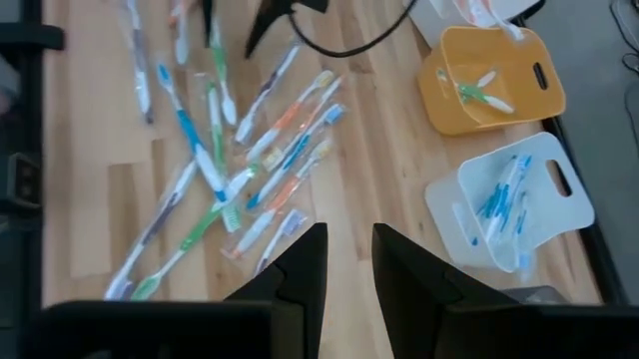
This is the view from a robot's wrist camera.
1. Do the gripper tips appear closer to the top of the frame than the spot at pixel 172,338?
Yes.
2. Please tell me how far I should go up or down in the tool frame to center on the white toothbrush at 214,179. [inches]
Down by 2.5 inches.
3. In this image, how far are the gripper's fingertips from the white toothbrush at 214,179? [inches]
Approximately 10.5 inches.
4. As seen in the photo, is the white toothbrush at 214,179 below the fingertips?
No.
